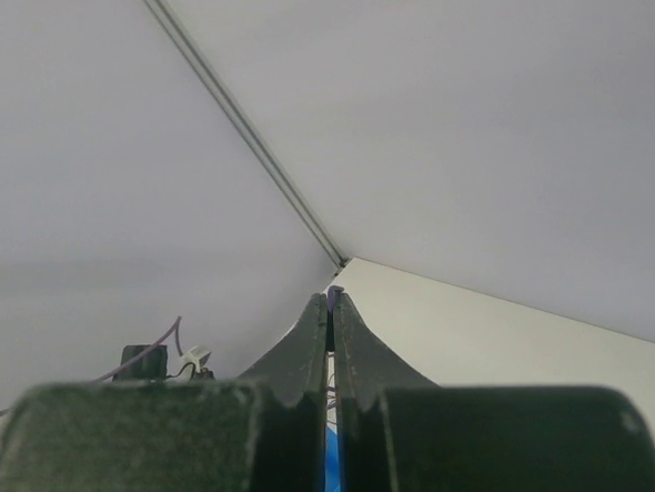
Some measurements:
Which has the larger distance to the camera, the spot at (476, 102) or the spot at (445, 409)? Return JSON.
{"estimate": "spot at (476, 102)"}
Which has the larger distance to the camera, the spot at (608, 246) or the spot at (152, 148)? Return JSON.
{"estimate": "spot at (152, 148)"}
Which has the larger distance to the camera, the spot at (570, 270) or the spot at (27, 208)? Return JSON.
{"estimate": "spot at (27, 208)"}
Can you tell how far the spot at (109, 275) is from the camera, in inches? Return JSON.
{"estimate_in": 33.3}
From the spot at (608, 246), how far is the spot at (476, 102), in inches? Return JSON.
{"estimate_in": 9.2}
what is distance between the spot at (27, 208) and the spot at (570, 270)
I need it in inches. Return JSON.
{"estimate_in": 34.6}
